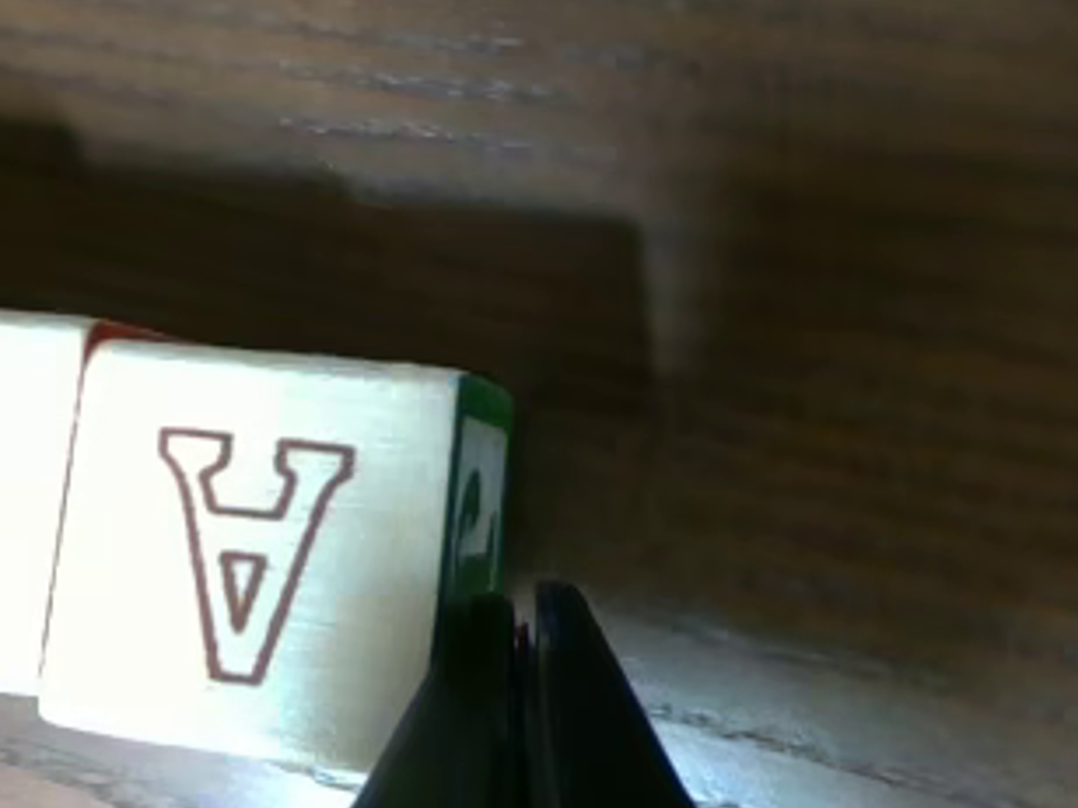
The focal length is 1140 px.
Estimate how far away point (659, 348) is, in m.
0.110
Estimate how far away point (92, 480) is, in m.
0.086
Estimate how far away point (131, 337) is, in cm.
9.1
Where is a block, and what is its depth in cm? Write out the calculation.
Position in the image: (281, 522)
Edges: (253, 752), (307, 357)
Apparent span = √((307 - 253)² + (752 - 357)²) = 399 px
True span ≈ 2.9 cm
Distance = focal length × true span / apparent span = 1140 × 2.9 / 399 = 8.3 cm
